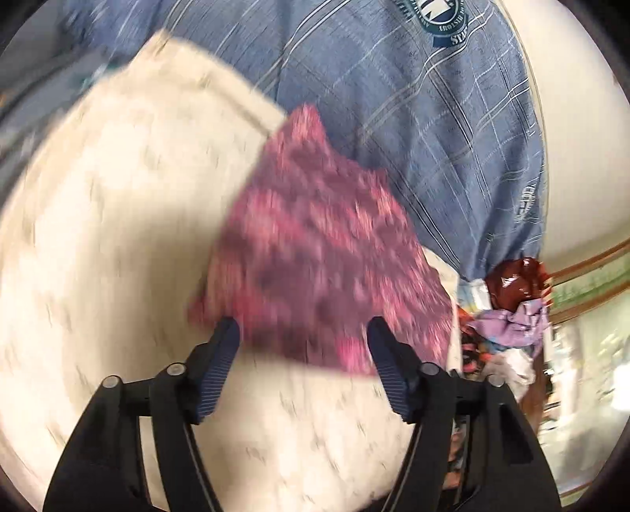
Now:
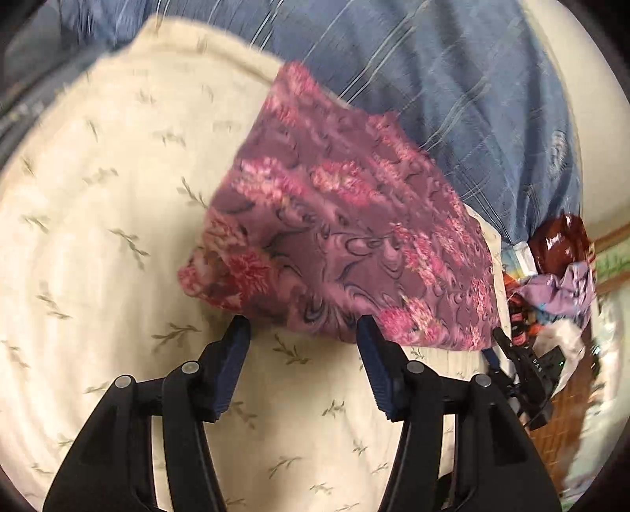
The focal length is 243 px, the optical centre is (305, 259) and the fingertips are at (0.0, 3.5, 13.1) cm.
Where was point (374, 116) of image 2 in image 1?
[366, 170]
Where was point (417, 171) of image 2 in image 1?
[390, 225]
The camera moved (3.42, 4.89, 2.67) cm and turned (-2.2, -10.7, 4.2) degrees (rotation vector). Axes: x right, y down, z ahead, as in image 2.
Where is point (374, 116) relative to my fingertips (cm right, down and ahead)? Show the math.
Same point in image 1: (366, 170)
Lens distortion: too large to triangulate
Depth by eye ≈ 24.5 cm
Right of the camera ≈ 8.3 cm
Down from the camera ≈ -17.1 cm
From the fingertips = (right, down, depth) - fingertips = (8.3, -17.1, 24.5) - (0.0, 3.5, 13.1) = (8.3, -20.6, 11.4) cm
Would the fingertips close on that exact spot? no
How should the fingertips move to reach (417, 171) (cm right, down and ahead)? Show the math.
Same point in image 1: (390, 225)
Lens distortion: too large to triangulate
Depth by eye ≈ 26.8 cm
Right of the camera ≈ 14.1 cm
Down from the camera ≈ -11.1 cm
From the fingertips = (right, down, depth) - fingertips = (14.1, -11.1, 26.8) - (0.0, 3.5, 13.1) = (14.1, -14.6, 13.7) cm
Would the fingertips close on that exact spot? no
